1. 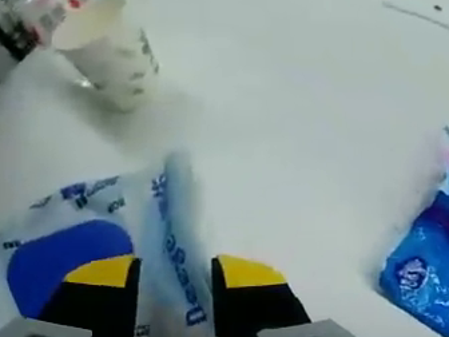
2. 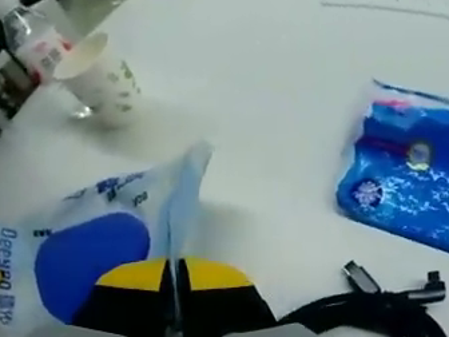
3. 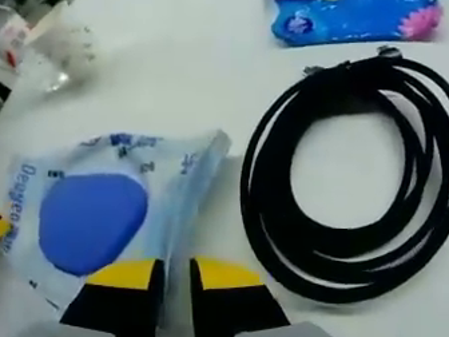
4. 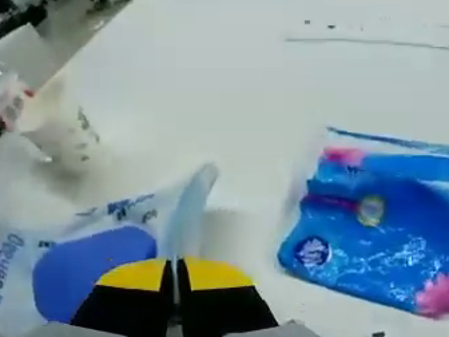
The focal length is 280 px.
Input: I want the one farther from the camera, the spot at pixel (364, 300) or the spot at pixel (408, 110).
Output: The spot at pixel (408, 110).
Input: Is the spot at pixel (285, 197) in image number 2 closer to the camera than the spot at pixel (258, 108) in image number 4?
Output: Yes.
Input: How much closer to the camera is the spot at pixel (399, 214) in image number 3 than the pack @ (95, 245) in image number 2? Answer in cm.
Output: 4.8 centimetres.
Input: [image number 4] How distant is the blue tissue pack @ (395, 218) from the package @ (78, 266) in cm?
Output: ~19.8 centimetres.
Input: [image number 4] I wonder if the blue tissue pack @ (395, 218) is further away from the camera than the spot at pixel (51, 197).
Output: No.
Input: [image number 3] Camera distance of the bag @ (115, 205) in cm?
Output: ~16.1 centimetres.
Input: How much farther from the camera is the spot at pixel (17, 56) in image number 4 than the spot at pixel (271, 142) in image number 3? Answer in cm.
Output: 118.4 centimetres.
